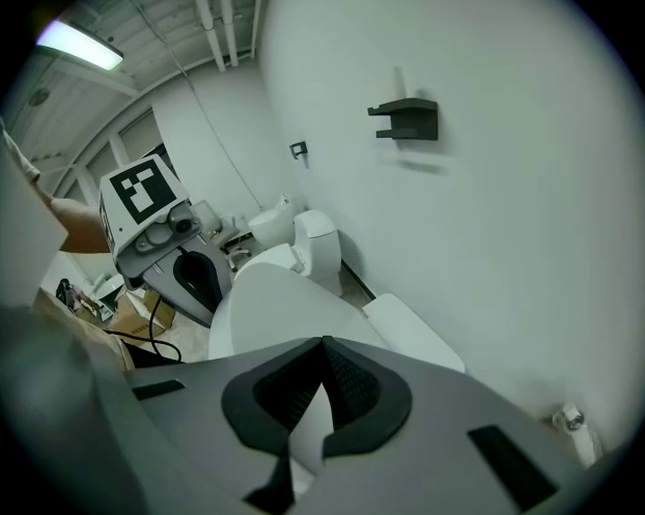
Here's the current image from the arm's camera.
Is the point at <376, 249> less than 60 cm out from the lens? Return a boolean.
False
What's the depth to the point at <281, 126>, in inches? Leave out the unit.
58.8
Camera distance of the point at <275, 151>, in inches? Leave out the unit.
74.8
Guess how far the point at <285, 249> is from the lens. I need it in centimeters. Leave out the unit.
105.1
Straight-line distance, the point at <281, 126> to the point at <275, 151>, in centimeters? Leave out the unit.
44.6
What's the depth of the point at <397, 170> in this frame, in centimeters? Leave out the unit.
46.0
